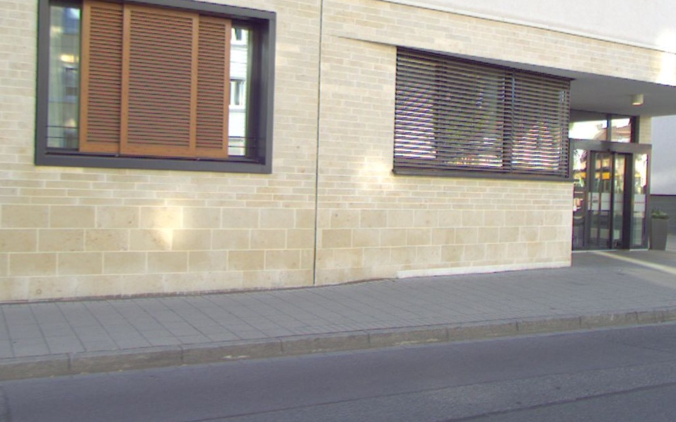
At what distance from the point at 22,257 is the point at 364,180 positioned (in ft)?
15.8

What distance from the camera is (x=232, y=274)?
29.9 feet

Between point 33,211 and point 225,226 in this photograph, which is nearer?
point 33,211

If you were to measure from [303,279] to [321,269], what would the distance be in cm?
32

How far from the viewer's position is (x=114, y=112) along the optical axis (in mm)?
8434

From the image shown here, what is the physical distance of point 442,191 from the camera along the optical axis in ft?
36.9

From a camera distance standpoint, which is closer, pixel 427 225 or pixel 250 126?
pixel 250 126

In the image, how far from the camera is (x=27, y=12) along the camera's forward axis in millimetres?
7740

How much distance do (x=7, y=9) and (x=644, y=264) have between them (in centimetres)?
1152

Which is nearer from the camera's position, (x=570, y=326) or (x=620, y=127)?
(x=570, y=326)

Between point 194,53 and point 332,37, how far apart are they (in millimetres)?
2000

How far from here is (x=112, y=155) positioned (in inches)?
331

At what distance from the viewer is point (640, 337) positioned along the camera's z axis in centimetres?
799

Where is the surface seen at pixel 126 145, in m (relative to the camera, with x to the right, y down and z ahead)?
(-2.65, -0.79, 8.50)

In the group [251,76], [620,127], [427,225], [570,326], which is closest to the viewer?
[570,326]

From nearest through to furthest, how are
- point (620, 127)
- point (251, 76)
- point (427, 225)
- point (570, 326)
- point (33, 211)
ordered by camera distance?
point (33, 211)
point (570, 326)
point (251, 76)
point (427, 225)
point (620, 127)

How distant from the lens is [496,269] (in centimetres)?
1185

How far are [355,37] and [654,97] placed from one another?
9187 millimetres

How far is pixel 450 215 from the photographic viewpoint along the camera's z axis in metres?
11.4

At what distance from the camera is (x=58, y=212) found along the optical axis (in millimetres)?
7979

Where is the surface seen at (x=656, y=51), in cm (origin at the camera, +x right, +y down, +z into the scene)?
(590, -286, 1349)

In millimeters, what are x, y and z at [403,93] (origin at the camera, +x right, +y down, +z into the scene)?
(994, -1761, 10933)

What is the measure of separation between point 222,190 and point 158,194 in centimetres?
86
